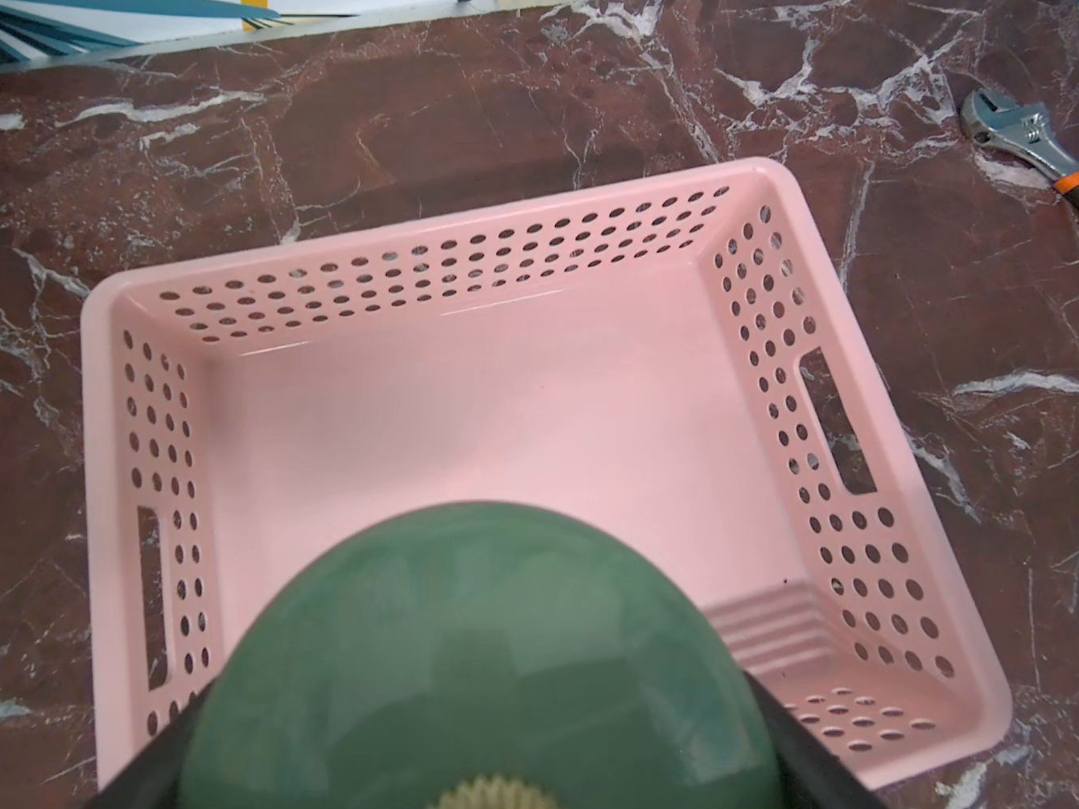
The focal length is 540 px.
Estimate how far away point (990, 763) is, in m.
0.285
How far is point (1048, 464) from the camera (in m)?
0.332
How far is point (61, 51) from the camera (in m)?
0.383
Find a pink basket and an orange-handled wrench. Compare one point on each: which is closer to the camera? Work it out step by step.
Pink basket: at (562, 353), depth ≈ 32.6 cm
Orange-handled wrench: at (1007, 125), depth ≈ 38.5 cm
Compare the depths: 32.6 < 38.5
Answer: pink basket
